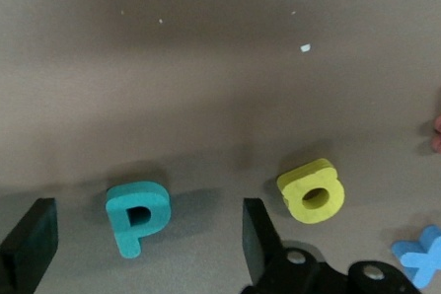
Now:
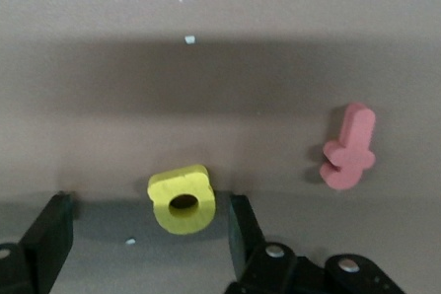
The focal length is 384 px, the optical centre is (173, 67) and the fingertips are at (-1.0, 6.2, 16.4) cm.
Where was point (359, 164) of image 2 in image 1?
out of view
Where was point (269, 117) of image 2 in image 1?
[383, 105]
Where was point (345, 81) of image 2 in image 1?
out of view
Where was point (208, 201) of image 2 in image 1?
[337, 191]
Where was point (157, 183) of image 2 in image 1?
[290, 183]
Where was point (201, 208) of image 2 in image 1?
[332, 198]
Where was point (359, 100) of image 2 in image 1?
out of view
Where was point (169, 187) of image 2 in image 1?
[301, 185]
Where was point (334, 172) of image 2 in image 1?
out of view
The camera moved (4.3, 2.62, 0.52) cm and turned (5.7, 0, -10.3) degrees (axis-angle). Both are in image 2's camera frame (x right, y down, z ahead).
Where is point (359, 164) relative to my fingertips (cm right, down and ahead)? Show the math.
In image 1: out of view, so can't triangulate
Depth by eye ~ 14.5 cm
Right of the camera = (x - centre x) * depth / focal length = (359 - 173) * 14.5 / 384 = 7.0 cm
Down from the camera = (y - centre y) * depth / focal length = (164 - 67) * 14.5 / 384 = 3.7 cm
From the fingertips = (right, down, depth) - fingertips = (7.0, 3.7, 14.5) - (-1.0, 6.2, 16.4) = (8.0, -2.5, -1.9) cm
If I closed now, would that point be between the fingertips? no
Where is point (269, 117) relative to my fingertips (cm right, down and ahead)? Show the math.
In image 1: (383, 105)
Lens distortion: small
Without the rotation = (383, 105) rotated by (-5.7, 0, 10.3) degrees = (373, 182)
Parallax in x = 373 - 269 = 104 px
Pixels from centre = 373 - 173 = 200 px
Depth = (focal length * move right - pixels from centre * move ahead) / parallax = (384 * 4.3 - 200 * 0.52) / 104 = (1651.2 - 104) / 104 = 1547.2 / 104 = 14.9 cm
Right of the camera = (x - centre x) * depth / focal length = (269 - 173) * 14.9 / 384 = 3.7 cm
Down from the camera = (y - centre y) * depth / focal length = (117 - 67) * 14.9 / 384 = 1.9 cm
From the fingertips = (right, down, depth) - fingertips = (3.7, 1.9, 14.9) - (-1.0, 6.2, 16.4) = (4.7, -4.3, -1.5) cm
If I closed now, would that point be between the fingertips? no
